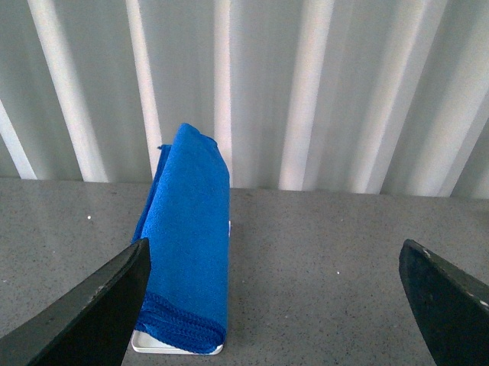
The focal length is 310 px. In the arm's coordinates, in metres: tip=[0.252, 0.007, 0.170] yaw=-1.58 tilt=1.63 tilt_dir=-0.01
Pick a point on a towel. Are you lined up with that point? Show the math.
Towel: at (184, 221)
Spot straight below the gripper: below the image
Gap right in the image ≈ -0.068 m
Gap up in the image ≈ 0.190 m
Image right, in the arm's axes = (cos(yaw), sin(yaw)) = (cos(-1.58), sin(-1.58)) = (-0.009, -1.000)
Image up, in the arm's axes = (-sin(yaw), cos(yaw)) = (1.000, -0.009)
Move = gap right * image right + gap up * image up = -0.068 * (-0.009, -1.000) + 0.190 * (1.000, -0.009) = (0.191, 0.066) m
Goal = tip + move = (0.252, 0.007) + (0.191, 0.066) = (0.443, 0.073) m
Distance to move = sqrt(0.191^2 + 0.066^2) = 0.202 m
Lined up (within 0.02 m)? 0.202 >= 0.02, so no
